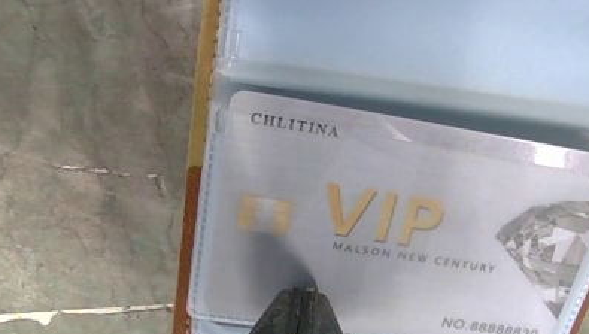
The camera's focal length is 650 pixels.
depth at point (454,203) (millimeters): 141
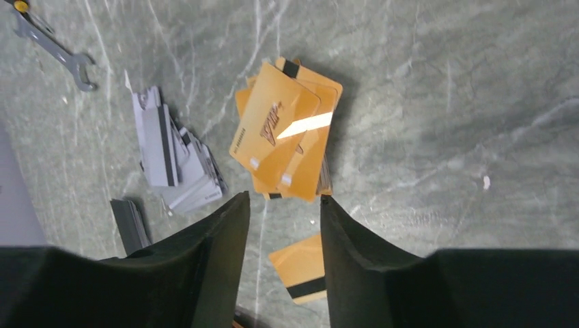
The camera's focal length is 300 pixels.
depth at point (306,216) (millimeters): 252
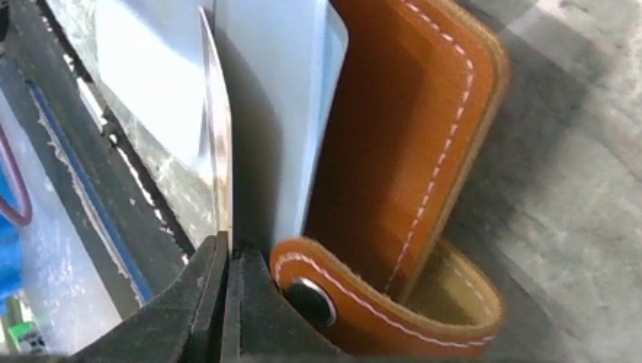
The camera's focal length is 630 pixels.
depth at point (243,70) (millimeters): 137
